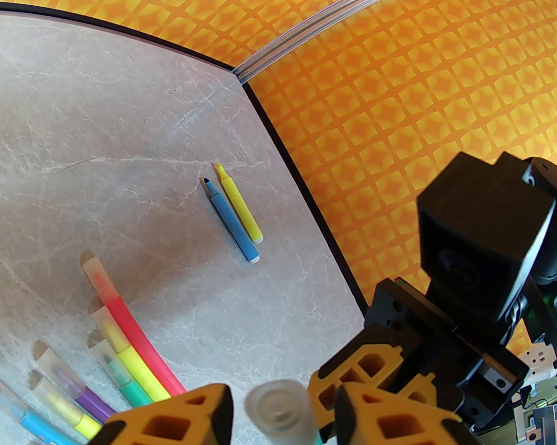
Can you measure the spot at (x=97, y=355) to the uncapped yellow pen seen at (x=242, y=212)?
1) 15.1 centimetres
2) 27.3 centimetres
2)

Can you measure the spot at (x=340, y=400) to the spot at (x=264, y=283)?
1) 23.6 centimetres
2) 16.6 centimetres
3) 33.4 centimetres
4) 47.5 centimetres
3)

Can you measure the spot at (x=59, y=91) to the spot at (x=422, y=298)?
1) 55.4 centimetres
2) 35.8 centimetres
2)

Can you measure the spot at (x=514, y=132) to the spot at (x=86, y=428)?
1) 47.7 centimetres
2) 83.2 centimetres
2)

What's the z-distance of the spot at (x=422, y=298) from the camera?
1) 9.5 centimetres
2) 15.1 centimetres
2)

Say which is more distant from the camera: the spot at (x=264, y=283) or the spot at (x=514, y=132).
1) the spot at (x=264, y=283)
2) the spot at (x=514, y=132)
2)

